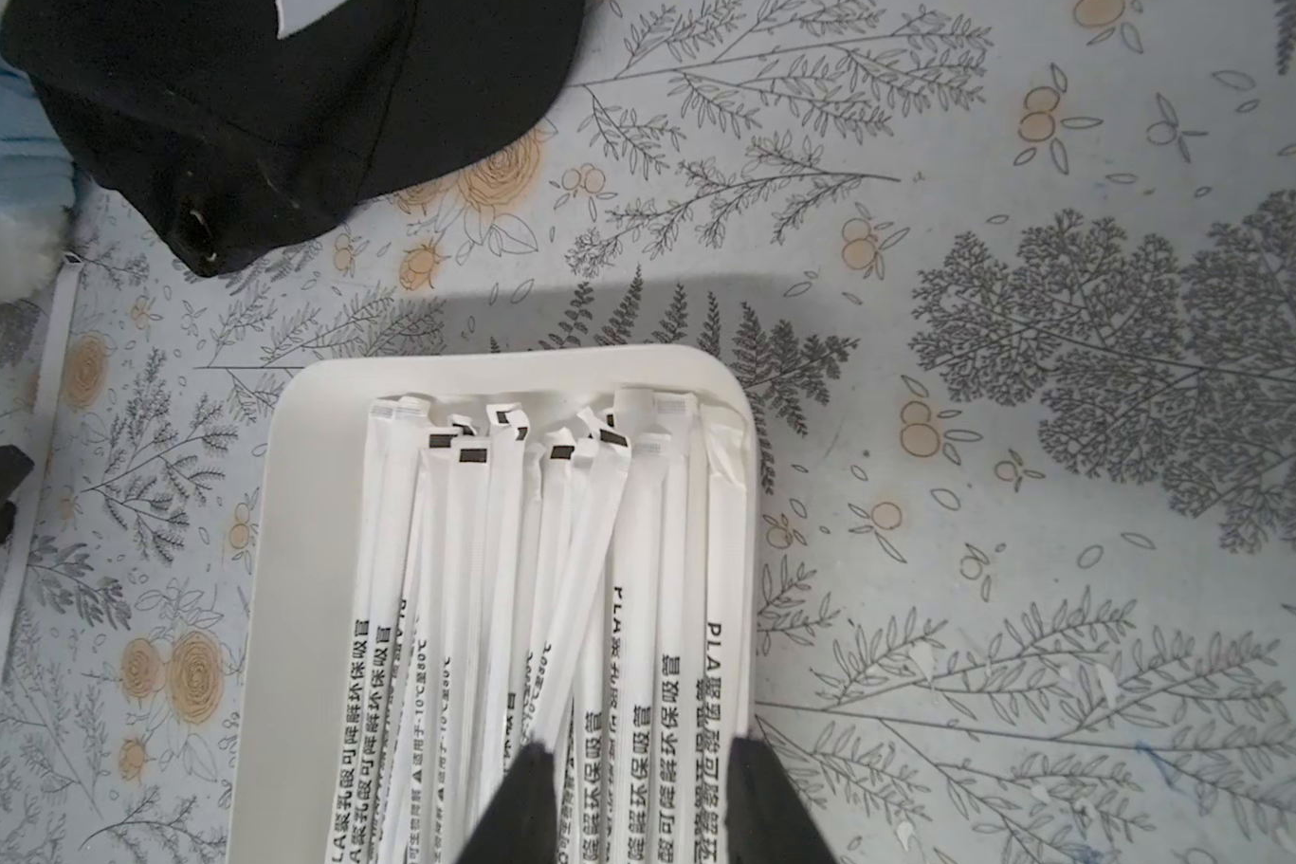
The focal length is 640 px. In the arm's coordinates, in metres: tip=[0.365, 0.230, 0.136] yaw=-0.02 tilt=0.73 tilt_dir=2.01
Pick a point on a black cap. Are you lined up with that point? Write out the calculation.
Black cap: pixel (293, 23)
Spot straight below the gripper: (782, 652)
Error right in the image ≈ -0.188 m
Error up in the image ≈ 0.228 m
Image right, in the arm's axes = (cos(yaw), sin(yaw)) = (cos(-0.02), sin(-0.02)) = (1.000, -0.020)
Image up, in the arm's axes = (-sin(yaw), cos(yaw)) = (0.020, 1.000)
Move = error right × image right + error up × image up = -0.188 × (1.000, -0.020) + 0.228 × (0.020, 1.000) = (-0.183, 0.232) m
Goal = tip + move = (0.365, 0.230) + (-0.183, 0.232) = (0.182, 0.462) m
Length of the move = √((-0.183)² + 0.232²) = 0.295 m
Lined up (within 0.02 m)? 0.295 ≥ 0.02, so no
